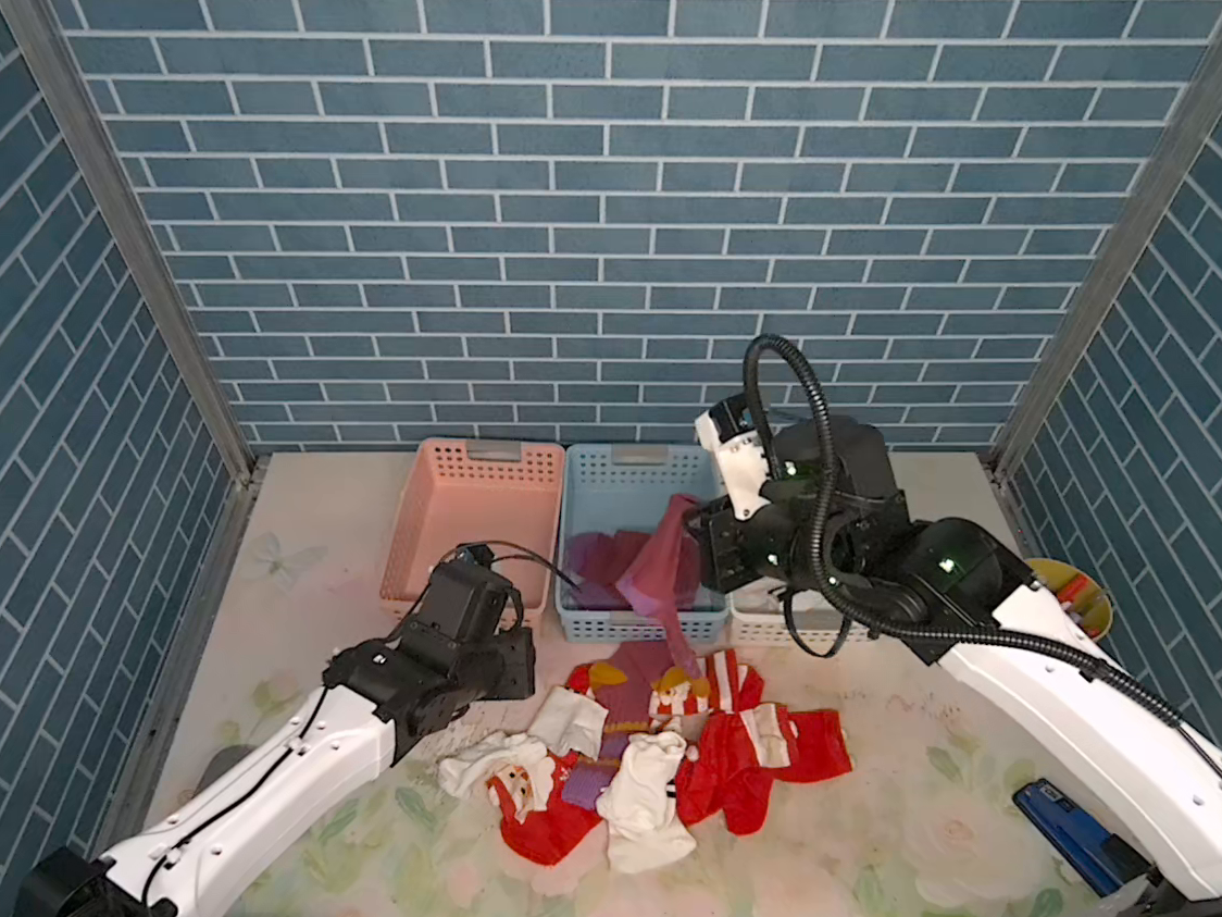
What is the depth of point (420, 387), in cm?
116.6
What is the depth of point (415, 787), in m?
0.907
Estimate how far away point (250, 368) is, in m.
1.131
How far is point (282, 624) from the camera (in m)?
1.077
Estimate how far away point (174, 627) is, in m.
1.092
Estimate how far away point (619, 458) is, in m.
1.154
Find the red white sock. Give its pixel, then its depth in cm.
(736, 761), 89.4 cm
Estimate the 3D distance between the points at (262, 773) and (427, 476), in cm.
72.7
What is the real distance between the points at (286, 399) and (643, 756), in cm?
75.0
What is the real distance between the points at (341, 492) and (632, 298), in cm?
51.6
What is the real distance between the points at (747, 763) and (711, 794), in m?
0.055
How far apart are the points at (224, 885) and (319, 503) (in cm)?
80.1
